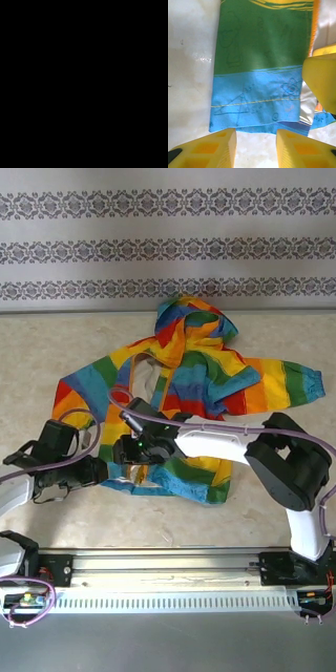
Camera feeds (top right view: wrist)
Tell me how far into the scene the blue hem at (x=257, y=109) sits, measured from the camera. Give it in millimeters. The camera is 111 mm from the blue hem at (x=257, y=109).
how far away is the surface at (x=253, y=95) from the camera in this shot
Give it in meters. The camera is 0.109 m from the surface at (x=253, y=95).
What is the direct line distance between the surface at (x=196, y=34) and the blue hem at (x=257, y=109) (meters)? Somewhere around 0.072 m.
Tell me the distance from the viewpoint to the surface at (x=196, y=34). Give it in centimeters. 9.8 cm, roughly.
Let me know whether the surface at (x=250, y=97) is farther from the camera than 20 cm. no
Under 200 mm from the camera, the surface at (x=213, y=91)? yes
